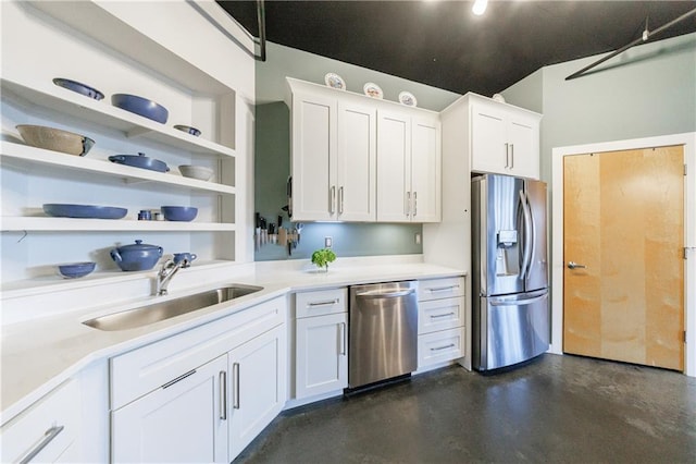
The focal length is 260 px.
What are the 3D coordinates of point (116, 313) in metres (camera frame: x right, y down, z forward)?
(-1.18, 0.41, 1.31)

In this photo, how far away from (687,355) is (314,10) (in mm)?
4391

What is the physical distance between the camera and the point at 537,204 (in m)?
2.52

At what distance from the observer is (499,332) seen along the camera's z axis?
2.33m

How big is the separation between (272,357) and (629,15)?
3840mm

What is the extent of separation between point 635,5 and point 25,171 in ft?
13.8

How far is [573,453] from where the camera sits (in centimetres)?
151

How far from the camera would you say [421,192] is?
2.62 meters

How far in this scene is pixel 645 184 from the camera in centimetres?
246

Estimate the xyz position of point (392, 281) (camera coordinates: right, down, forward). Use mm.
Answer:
(362, 407, 2109)

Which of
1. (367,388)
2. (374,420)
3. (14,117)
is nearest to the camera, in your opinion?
(14,117)

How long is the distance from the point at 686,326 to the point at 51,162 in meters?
4.69

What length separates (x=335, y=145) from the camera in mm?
2232

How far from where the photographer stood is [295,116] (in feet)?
6.82

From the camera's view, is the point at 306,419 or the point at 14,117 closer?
the point at 14,117

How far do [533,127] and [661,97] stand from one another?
1.04 metres

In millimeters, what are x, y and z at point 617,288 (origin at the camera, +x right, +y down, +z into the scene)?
(2669, 555, 2545)

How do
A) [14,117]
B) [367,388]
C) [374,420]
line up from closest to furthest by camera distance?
[14,117] → [374,420] → [367,388]

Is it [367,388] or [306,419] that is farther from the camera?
[367,388]

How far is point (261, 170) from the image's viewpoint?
2.33 meters

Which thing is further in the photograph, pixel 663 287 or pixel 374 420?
pixel 663 287

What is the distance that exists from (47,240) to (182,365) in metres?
1.01

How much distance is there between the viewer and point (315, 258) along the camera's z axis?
2.31 m
